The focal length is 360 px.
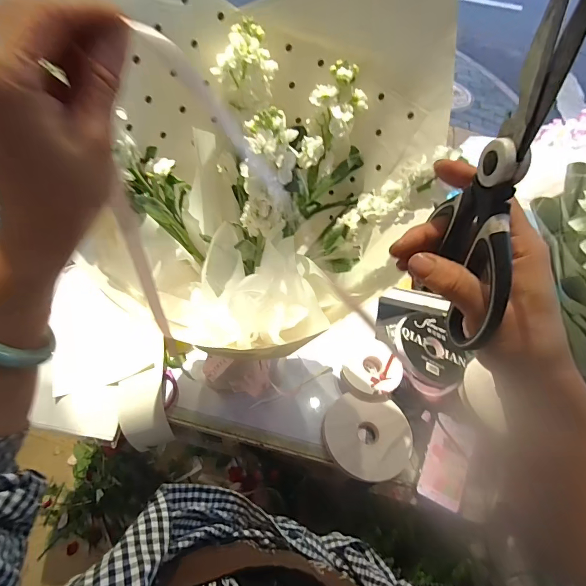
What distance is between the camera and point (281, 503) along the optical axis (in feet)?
3.664

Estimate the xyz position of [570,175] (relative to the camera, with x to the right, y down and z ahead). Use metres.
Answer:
(0.493, -0.206, 0.696)

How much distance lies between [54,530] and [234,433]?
928 mm

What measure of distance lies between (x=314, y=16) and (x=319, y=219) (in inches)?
8.44

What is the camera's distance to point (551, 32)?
174 millimetres

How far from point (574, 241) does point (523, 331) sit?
46.6 cm

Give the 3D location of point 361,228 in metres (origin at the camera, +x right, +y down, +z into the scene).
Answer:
(0.068, -0.065, 0.382)

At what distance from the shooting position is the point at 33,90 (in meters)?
0.146

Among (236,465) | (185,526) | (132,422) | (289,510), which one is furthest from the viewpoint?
(236,465)

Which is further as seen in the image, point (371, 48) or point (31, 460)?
point (31, 460)

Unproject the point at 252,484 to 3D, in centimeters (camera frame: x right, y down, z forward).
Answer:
(-14.8, 67.6, 121.1)

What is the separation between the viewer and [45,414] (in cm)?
56.2

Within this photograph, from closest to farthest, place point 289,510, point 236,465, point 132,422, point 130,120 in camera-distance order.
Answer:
point 130,120 < point 132,422 < point 289,510 < point 236,465

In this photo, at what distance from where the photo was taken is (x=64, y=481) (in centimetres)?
113.0

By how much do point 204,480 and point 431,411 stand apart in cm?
90.5

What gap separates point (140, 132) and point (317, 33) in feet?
0.687

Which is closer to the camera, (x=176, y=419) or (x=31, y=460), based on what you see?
(x=176, y=419)

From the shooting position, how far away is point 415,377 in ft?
2.210

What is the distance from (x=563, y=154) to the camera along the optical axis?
116.4 centimetres

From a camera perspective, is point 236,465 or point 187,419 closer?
point 187,419

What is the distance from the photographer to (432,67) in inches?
14.17

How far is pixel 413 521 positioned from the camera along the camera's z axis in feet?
2.308
